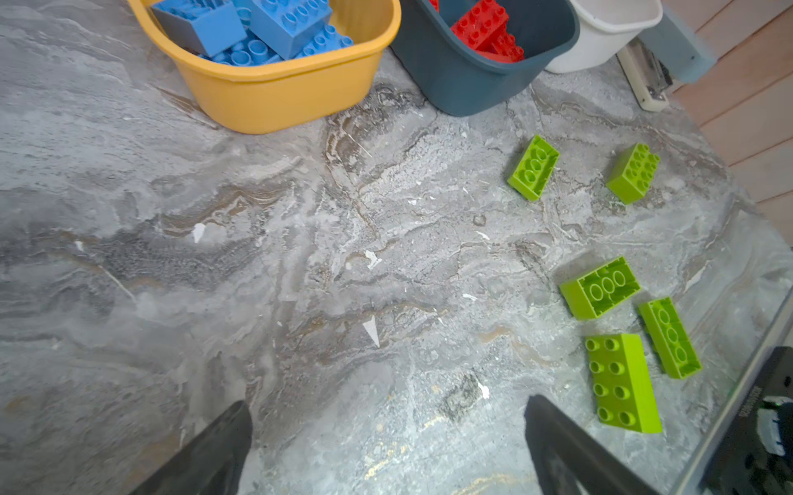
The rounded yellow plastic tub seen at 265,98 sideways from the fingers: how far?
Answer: 8 centimetres to the left
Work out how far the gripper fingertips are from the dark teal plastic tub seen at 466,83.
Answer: 24 centimetres
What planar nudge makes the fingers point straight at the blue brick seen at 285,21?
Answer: 7 centimetres to the left and 14 centimetres up
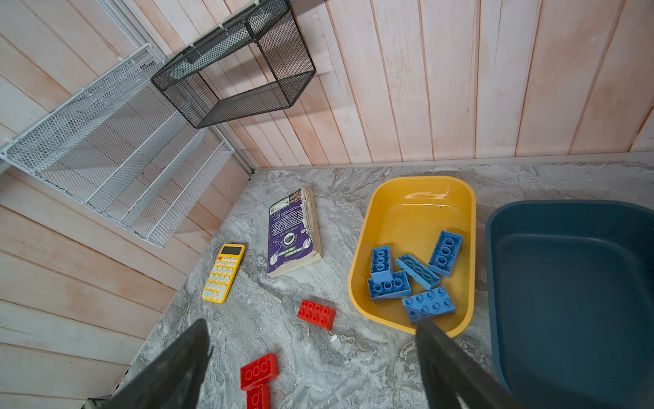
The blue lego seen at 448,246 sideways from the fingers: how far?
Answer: 22 centimetres to the right
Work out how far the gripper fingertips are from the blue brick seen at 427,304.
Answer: 30 centimetres
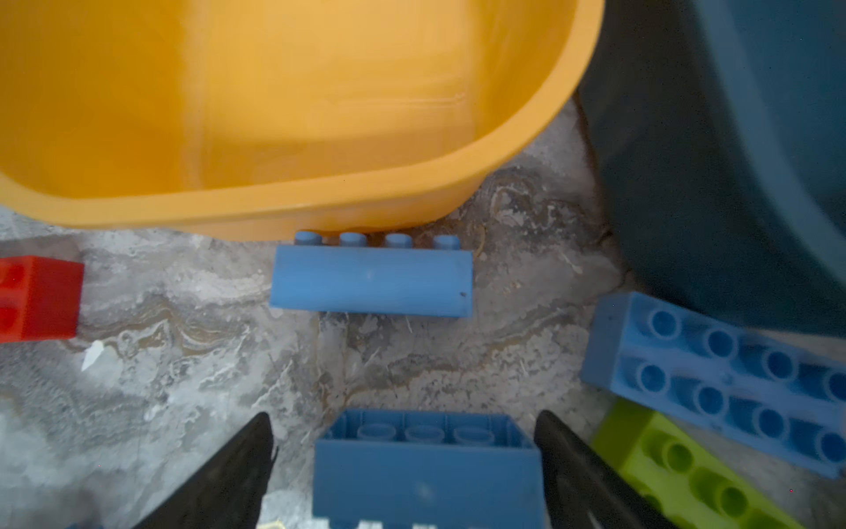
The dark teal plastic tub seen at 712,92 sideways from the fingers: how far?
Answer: 6 centimetres to the right
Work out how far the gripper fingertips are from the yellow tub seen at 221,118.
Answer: 15 centimetres
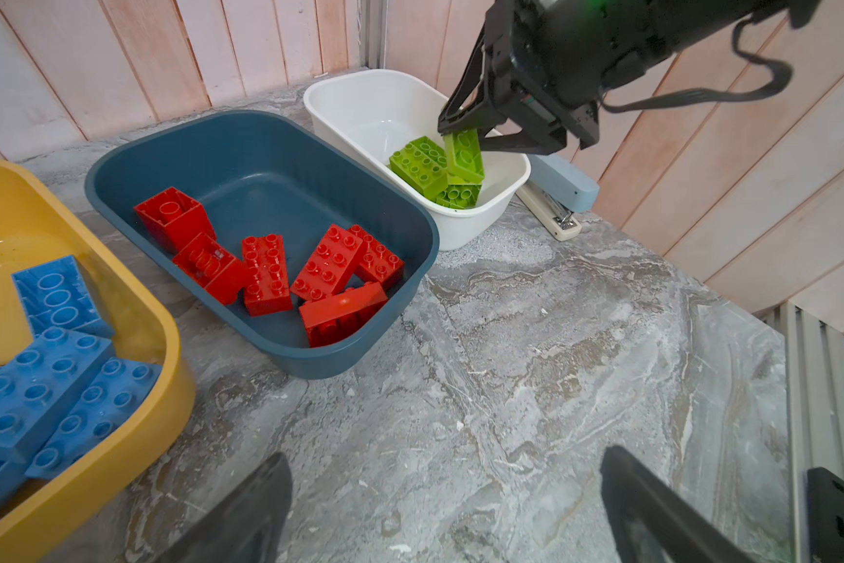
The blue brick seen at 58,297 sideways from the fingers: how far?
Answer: 26 centimetres to the left
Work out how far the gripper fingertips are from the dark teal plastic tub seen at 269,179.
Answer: 35 centimetres
